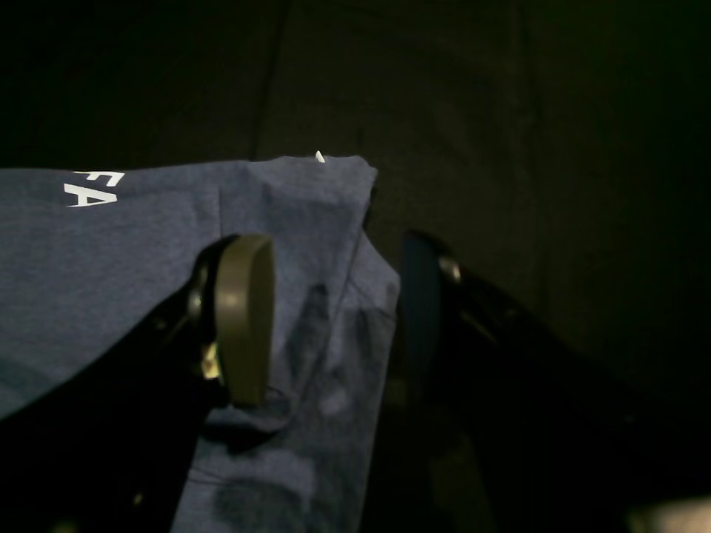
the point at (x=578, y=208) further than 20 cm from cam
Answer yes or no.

yes

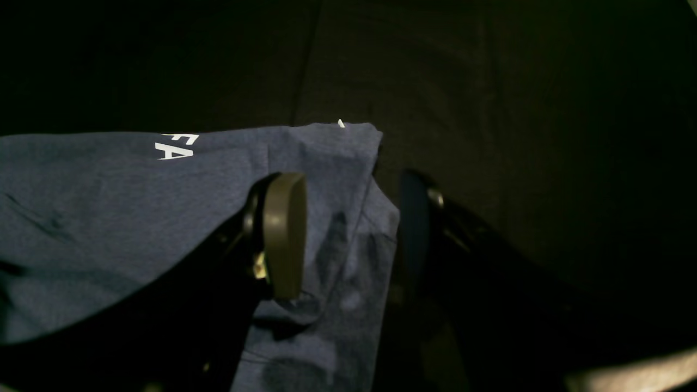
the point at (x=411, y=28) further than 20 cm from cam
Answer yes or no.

yes

